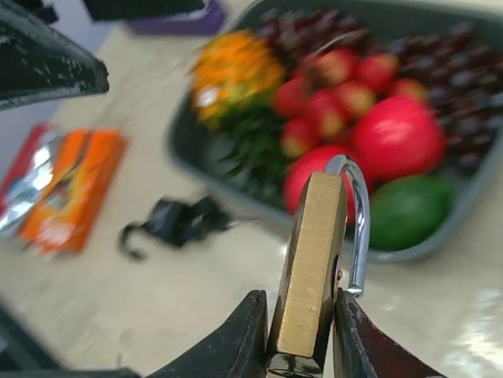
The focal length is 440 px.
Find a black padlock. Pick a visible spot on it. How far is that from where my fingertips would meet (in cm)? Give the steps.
Where the fingertips would meet: pixel (301, 299), depth ≈ 14.9 cm
Black padlock: pixel (177, 222), depth ≈ 49.5 cm
Ahead = object depth - fingertip depth = 49.5 - 14.9 = 34.6 cm
Right of the fingertips ≈ -14.4 cm
Down from the fingertips ≈ -4.5 cm
Straight-line distance = sqrt(ahead^2 + right^2 + down^2) = sqrt(34.6^2 + (-14.4)^2 + (-4.5)^2) = 37.7 cm
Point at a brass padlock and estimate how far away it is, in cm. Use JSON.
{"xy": [312, 264], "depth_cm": 11.0}
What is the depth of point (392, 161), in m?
0.373
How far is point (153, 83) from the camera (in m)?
0.644
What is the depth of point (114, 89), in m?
0.677
